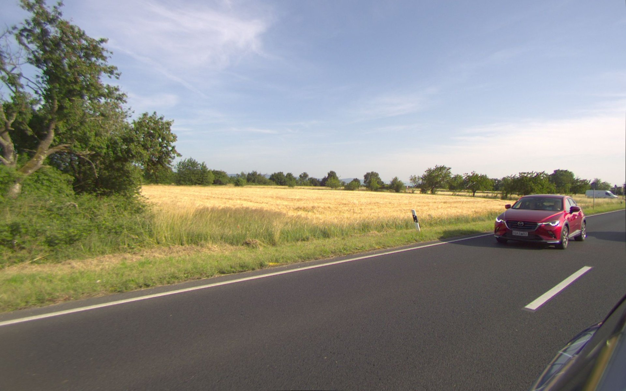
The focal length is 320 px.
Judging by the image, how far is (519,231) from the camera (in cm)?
941

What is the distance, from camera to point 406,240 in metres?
9.67

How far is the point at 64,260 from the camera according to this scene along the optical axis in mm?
7682

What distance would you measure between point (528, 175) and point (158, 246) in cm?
6588

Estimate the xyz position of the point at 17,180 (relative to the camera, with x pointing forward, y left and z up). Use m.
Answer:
(12.11, 10.90, 0.42)

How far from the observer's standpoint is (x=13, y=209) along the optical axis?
30.2ft

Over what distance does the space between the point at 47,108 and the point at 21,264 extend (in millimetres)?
13707

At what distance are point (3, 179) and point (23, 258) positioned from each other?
6636 millimetres

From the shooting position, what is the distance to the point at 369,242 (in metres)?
9.16

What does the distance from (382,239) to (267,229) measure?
155 inches

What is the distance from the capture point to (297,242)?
446 inches

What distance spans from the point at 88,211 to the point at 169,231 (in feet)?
9.49

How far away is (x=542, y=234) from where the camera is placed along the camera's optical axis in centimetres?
895

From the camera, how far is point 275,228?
1123cm

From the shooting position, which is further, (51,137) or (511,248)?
(51,137)

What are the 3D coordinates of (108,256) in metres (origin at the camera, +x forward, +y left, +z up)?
(8.19, 5.08, -1.58)

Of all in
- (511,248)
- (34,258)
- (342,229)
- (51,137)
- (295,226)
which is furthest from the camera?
(51,137)

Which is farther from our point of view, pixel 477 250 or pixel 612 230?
pixel 612 230

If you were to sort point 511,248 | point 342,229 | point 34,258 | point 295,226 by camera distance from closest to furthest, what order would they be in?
point 34,258
point 511,248
point 295,226
point 342,229

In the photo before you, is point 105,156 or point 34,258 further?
point 105,156

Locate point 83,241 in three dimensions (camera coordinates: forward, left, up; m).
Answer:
(8.14, 5.67, -1.22)

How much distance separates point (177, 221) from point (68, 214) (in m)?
3.45

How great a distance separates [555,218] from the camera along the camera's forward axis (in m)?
9.03
